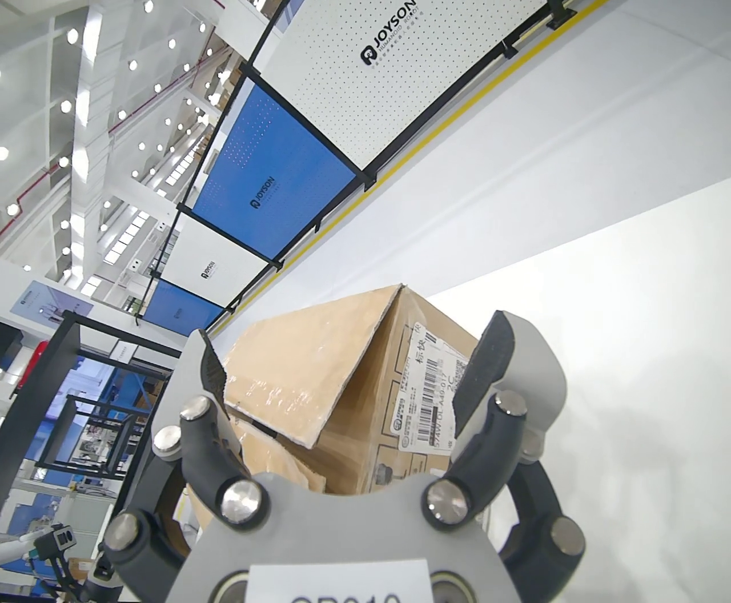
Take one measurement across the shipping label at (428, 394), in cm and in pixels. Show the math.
Real span ~ 8.0 cm
Opposite edges: (418, 453), (439, 338)
Span in the image = sqrt((439 - 418)**2 + (453 - 338)**2) = 117 px
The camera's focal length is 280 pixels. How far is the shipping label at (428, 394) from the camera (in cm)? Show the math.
Distance from the camera = focal length * real span / span in the image = 280 * 8.0 / 117 = 19.1 cm
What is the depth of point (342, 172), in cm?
218.7
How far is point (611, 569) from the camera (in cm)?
16.4
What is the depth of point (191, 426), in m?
0.076
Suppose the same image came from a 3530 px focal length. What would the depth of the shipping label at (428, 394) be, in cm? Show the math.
Distance from the camera = focal length * real span / span in the image = 3530 * 8.0 / 117 = 241.4 cm
